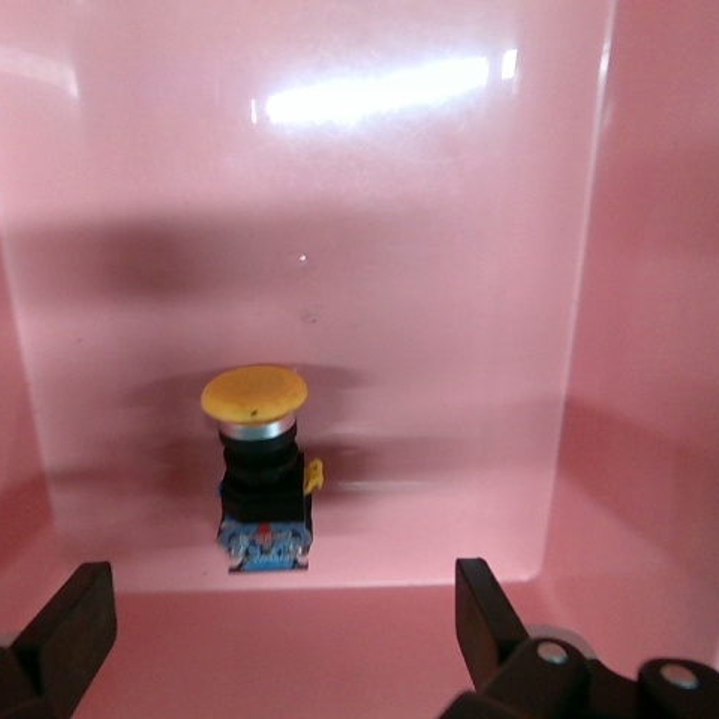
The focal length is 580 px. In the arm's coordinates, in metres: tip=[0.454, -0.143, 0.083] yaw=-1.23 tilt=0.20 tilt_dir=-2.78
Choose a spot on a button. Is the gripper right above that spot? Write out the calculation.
Button: at (259, 474)
Going straight down, the gripper lands at: (293, 466)
Error right in the image ≈ -0.012 m
Error up in the image ≈ 0.001 m
Image right, in the arm's axes = (cos(yaw), sin(yaw)) = (cos(-1.23), sin(-1.23)) = (0.334, -0.942)
Image up, in the arm's axes = (-sin(yaw), cos(yaw)) = (0.942, 0.334)
Move = error right × image right + error up × image up = -0.012 × (0.334, -0.942) + 0.001 × (0.942, 0.334) = (-0.003, 0.012) m
Goal = tip + move = (0.454, -0.143) + (-0.003, 0.012) = (0.451, -0.131) m
Distance to move = √((-0.003)² + 0.012²) = 0.012 m
Lined up (within 0.02 m)? 0.012 < 0.02, so yes
